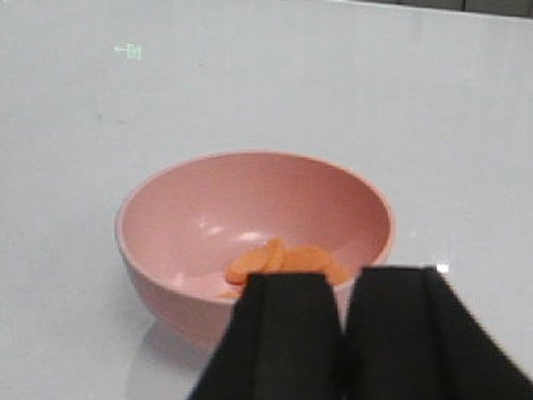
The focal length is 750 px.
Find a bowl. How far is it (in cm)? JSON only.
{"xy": [202, 211], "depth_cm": 42.8}
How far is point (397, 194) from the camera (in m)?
0.51
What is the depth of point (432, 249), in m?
0.46
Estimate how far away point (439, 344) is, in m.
0.10
